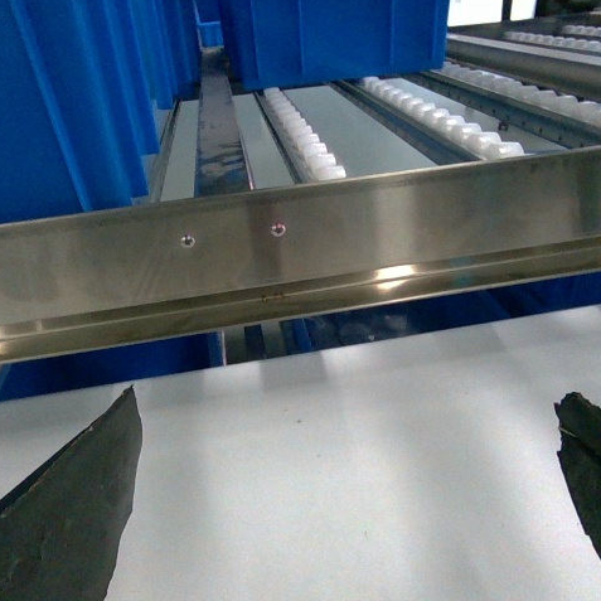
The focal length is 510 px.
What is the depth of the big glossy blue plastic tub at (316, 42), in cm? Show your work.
Real size ≈ 32.8 cm
Edges: (224, 42), (444, 42)
Size in the image = 444 − 224 = 220 px
Distance from the camera = focal length × real size ÷ size in the image = 510 × 32.8 ÷ 220 = 76.0 cm
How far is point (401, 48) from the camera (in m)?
0.756
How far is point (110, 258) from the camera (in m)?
0.305
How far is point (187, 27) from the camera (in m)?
0.729
